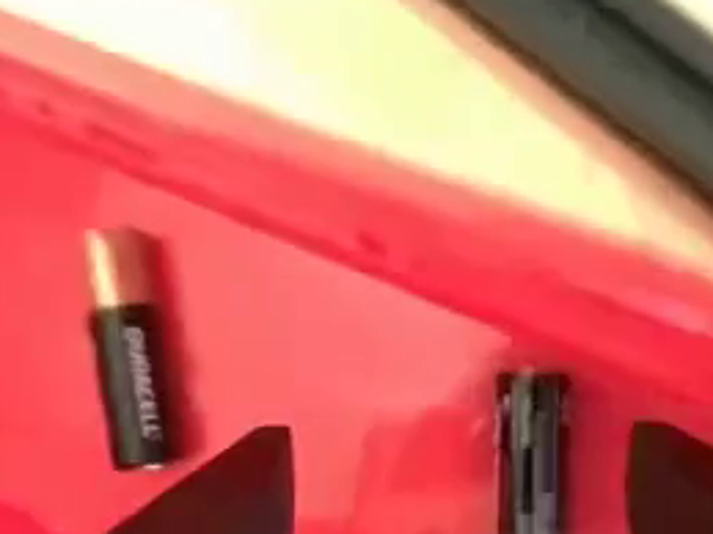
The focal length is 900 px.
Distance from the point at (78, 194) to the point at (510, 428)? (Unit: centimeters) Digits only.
10.6

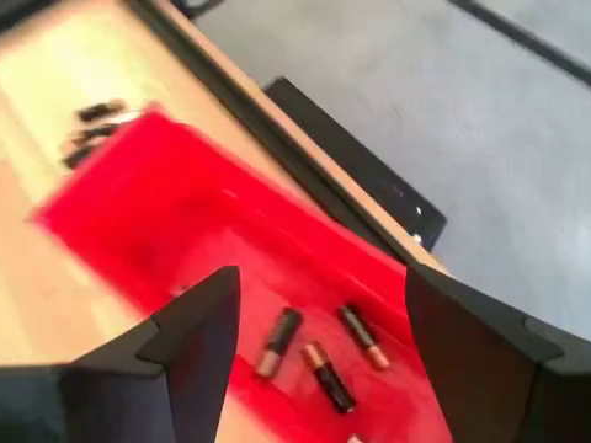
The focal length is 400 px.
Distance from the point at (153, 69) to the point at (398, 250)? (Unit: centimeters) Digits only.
30.5

